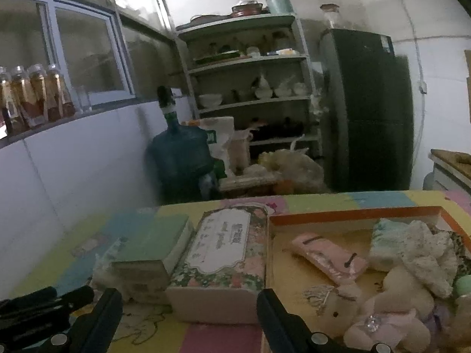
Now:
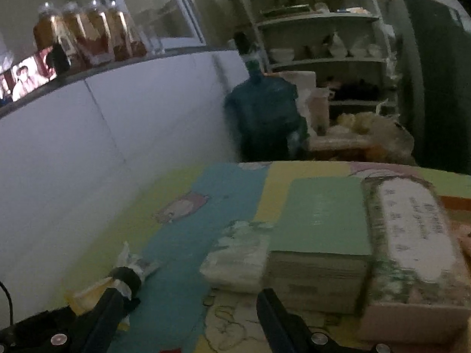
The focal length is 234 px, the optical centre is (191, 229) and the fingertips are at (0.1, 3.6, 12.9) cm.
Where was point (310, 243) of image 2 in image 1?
[133, 256]
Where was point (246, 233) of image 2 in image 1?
[112, 254]
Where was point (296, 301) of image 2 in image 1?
[140, 297]
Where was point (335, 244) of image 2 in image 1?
[146, 255]
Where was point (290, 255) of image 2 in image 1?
[123, 264]
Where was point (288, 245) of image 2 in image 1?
[124, 258]
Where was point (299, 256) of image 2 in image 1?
[129, 264]
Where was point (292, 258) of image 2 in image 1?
[126, 266]
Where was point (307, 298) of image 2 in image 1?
[146, 294]
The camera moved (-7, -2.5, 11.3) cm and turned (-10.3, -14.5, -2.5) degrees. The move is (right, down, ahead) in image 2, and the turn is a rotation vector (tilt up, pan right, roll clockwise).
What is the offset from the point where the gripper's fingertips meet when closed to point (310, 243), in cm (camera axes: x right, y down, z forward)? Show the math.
Same point in image 1: (133, 256)
Lens distortion: too large to triangulate
Depth by eye: about 12.7 cm
Right of the camera: about 7.1 cm
Down from the camera: about 0.8 cm
Offset = (right, down, depth) - fingertips = (7.1, 0.8, 12.7) - (0.1, 3.6, 12.9) = (7.0, -2.8, -0.2) cm
Between the fingers? no
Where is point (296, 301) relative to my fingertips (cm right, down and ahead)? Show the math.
Same point in image 1: (140, 297)
Lens distortion: too large to triangulate
Depth by eye: about 15.4 cm
Right of the camera: about 7.7 cm
Down from the camera: about 5.3 cm
Offset = (right, down, depth) - fingertips = (7.7, 5.3, 15.4) - (0.1, 3.6, 12.9) = (7.6, 1.7, 2.5) cm
Between the fingers? no
